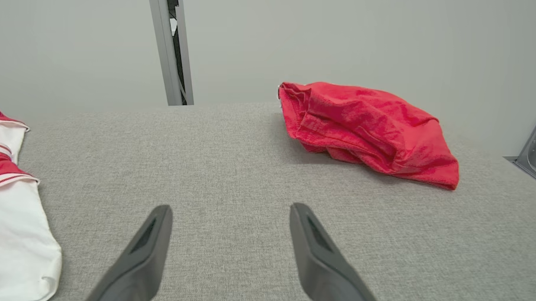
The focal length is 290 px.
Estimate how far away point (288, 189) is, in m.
0.254
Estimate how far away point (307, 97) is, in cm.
26.0
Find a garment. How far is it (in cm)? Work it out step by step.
Position in the image: (352, 121)
Endpoints: (281, 103), (450, 151)
Size in pixels = √((450 - 281)² + (151 - 103)²) = 176 px
Physical size ≈ 15.8 cm
Depth = focal length × physical size / size in pixels = 290 × 15.8 / 176 = 26.0 cm
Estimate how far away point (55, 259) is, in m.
0.191
